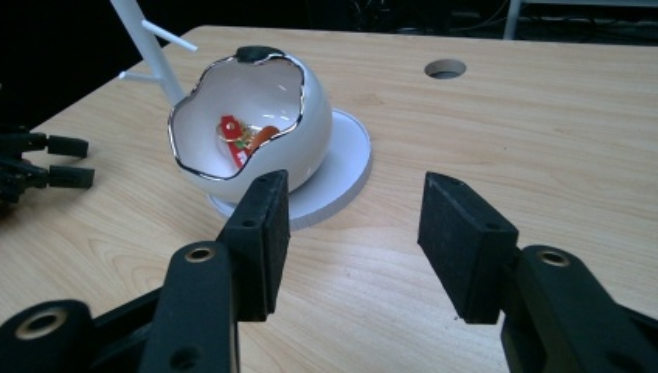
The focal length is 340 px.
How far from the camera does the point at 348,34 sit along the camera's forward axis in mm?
534

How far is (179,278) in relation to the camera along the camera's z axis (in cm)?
6.1

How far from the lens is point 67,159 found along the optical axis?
0.44m

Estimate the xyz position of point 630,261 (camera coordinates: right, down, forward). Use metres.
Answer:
(0.197, 0.049, 0.218)

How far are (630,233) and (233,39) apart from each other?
2.026 feet

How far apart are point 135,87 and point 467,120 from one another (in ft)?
1.69

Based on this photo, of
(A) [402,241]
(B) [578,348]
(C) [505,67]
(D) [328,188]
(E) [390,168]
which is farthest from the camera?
(C) [505,67]

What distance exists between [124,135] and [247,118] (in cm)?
22.9

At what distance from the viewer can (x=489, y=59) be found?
1.349ft

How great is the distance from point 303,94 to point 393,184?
117 mm

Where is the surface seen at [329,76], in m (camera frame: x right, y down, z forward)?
(0.002, -0.147, 0.455)

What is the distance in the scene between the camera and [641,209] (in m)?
0.24

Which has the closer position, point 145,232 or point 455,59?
point 145,232

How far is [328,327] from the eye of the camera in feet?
0.74

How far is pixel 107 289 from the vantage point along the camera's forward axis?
0.28m

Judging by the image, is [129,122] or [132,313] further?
[129,122]

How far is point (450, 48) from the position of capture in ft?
1.46

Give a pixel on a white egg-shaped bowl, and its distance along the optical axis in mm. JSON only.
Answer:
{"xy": [256, 125], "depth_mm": 329}
